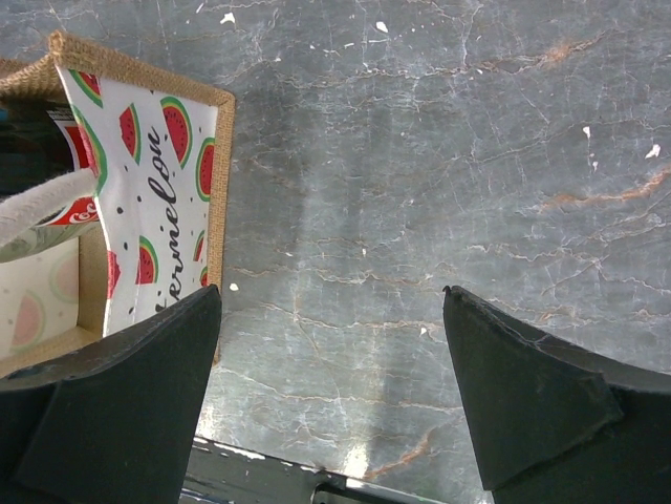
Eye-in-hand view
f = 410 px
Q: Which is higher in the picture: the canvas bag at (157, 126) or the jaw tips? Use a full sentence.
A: In the picture, the canvas bag at (157, 126) appears higher than the jaw tips.
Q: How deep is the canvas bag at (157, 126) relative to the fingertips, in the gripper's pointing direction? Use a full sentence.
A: In the gripper's forward direction, the gap from the tips to the canvas bag at (157, 126) measures 4.8 inches.
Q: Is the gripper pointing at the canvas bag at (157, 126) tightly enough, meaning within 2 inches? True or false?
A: False.
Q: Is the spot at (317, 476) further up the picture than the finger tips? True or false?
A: False.
